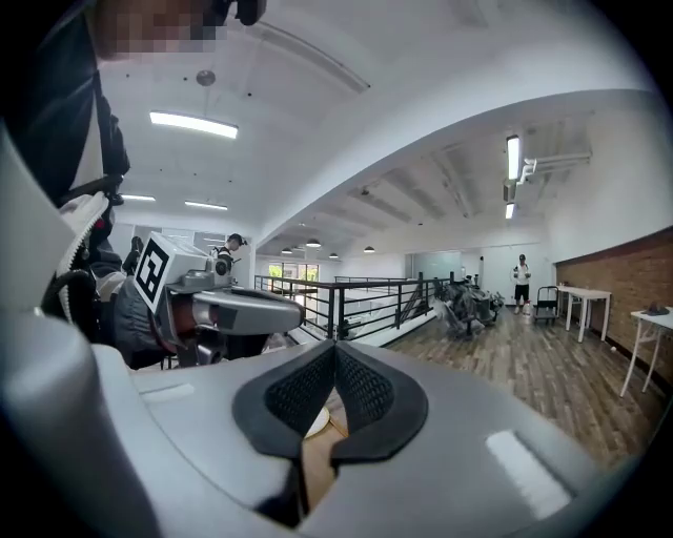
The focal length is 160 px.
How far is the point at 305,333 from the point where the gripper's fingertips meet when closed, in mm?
2614

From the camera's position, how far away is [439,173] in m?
3.07

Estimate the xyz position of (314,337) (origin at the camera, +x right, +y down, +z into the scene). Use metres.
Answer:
(-0.302, 1.060, 2.082)

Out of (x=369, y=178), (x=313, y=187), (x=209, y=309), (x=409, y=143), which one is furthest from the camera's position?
(x=313, y=187)

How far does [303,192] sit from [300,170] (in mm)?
669

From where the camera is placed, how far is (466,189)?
333.4 centimetres

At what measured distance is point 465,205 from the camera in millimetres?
4148

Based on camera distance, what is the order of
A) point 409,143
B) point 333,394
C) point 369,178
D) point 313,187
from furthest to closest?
1. point 313,187
2. point 369,178
3. point 333,394
4. point 409,143

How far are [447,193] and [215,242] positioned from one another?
745.2 centimetres

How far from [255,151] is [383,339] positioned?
449.2 centimetres

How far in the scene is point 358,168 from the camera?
1.49 meters

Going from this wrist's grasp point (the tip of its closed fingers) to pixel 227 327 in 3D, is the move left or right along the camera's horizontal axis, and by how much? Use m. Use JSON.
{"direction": "left", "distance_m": 0.090}

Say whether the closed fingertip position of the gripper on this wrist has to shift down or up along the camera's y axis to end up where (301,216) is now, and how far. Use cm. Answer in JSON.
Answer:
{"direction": "up", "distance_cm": 88.7}

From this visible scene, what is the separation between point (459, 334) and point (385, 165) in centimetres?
282.9

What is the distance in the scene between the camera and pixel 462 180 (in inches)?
118.73

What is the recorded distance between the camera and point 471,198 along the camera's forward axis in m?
3.66

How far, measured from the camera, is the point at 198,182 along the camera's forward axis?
11.704 feet

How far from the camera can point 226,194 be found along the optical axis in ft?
14.91

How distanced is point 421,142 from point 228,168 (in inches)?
173.69

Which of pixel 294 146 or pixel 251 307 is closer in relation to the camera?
pixel 251 307

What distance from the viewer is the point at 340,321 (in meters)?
1.88

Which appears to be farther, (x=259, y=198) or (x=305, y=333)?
(x=259, y=198)

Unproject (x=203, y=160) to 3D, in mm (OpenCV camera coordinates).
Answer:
(-3249, -2499, 2777)

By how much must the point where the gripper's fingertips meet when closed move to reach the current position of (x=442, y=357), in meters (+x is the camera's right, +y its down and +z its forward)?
(1.430, 1.235, 1.603)

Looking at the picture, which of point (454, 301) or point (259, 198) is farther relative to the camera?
point (259, 198)

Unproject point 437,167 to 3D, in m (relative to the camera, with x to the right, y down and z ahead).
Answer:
(2.112, -1.975, 2.675)

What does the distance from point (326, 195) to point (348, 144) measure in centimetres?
71.0
